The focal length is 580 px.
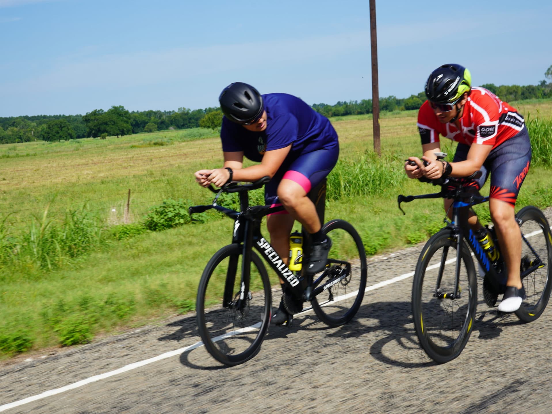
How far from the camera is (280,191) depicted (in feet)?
13.4

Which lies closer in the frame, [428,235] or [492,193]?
[492,193]

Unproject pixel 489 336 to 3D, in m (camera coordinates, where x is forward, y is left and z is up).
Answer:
(4.33, -1.61, -0.98)

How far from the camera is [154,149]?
64839 mm

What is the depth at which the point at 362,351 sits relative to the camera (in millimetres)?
4244

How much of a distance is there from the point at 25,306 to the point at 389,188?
32.1 ft

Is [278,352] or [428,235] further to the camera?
[428,235]

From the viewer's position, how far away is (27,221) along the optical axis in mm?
11365

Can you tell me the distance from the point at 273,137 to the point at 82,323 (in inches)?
99.0

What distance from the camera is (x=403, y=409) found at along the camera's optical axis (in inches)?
128

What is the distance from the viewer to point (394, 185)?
1422cm

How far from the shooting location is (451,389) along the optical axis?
3465 mm

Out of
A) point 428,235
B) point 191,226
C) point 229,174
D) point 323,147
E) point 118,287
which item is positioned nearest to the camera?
point 229,174

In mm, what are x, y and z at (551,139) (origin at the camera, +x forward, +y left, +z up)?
(16849, -8125, 1987)

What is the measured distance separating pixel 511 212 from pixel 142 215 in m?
11.2

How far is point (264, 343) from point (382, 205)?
7.51m

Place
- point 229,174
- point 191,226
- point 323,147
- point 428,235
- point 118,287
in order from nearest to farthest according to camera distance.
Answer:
point 229,174 → point 323,147 → point 118,287 → point 428,235 → point 191,226

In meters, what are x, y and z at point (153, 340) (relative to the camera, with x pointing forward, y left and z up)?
(4.86, 1.01, -1.10)

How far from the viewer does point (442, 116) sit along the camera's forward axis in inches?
160

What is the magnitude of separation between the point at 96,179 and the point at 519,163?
1251 inches

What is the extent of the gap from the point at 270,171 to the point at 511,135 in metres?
1.85

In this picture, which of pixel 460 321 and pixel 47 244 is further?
pixel 47 244

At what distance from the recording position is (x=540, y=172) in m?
15.1
